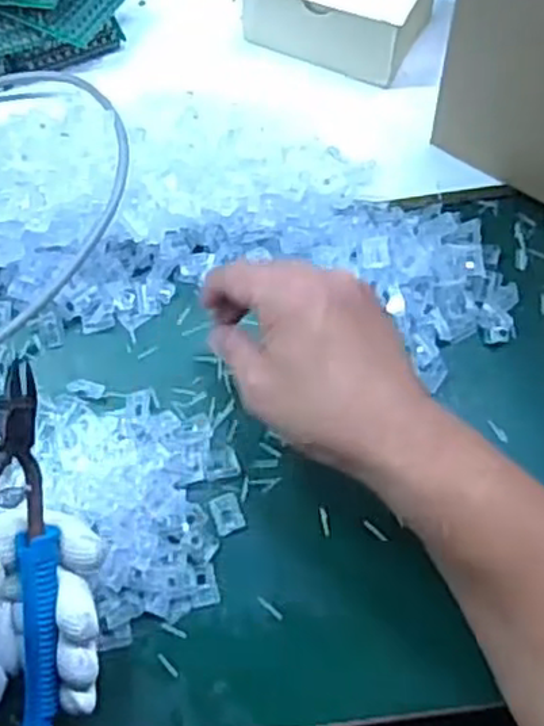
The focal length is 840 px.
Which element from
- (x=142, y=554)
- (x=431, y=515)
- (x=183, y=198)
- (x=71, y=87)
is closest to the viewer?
(x=431, y=515)

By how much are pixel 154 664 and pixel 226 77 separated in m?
0.391

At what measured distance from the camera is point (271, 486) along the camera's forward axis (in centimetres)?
50.7

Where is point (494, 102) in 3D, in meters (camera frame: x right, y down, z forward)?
(0.134, -0.158, 0.507)

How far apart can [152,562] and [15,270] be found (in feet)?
0.661

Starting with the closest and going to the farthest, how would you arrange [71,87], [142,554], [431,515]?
[431,515], [142,554], [71,87]

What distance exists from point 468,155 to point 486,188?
3.0 centimetres

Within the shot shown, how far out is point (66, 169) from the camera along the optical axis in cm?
52.7

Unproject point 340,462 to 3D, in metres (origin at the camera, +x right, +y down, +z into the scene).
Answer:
(0.032, 0.047, 0.426)

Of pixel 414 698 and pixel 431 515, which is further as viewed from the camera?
pixel 414 698

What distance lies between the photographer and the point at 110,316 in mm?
536

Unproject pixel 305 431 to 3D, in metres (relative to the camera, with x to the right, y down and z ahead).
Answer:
(0.015, 0.032, 0.427)

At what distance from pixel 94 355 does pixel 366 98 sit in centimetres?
26.9

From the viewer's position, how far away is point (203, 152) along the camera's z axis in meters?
0.520

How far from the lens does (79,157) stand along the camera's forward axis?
1.741ft

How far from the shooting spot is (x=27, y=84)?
593mm

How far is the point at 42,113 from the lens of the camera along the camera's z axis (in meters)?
0.560

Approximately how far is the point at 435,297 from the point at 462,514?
175 mm

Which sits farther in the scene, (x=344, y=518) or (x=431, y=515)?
(x=344, y=518)

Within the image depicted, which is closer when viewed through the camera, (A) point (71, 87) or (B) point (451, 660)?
(B) point (451, 660)

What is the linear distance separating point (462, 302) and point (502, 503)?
0.171 meters

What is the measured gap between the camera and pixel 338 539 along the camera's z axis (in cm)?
50.2

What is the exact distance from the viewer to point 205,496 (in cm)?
49.9
